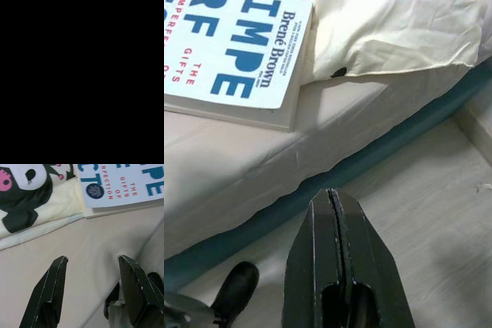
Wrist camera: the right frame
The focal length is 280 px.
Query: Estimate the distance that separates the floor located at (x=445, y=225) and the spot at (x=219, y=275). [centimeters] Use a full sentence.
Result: The segment joining the floor located at (x=445, y=225) and the spot at (x=219, y=275) has a length of 56.0 cm.
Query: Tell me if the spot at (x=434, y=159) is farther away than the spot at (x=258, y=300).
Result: Yep
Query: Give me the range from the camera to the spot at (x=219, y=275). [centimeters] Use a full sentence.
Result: From the lens, the spot at (x=219, y=275) is about 65.7 cm away.
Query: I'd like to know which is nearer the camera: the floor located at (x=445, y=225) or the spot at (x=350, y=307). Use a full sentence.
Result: Weighing the floor located at (x=445, y=225) against the spot at (x=350, y=307) for camera distance, the nearer is the spot at (x=350, y=307).
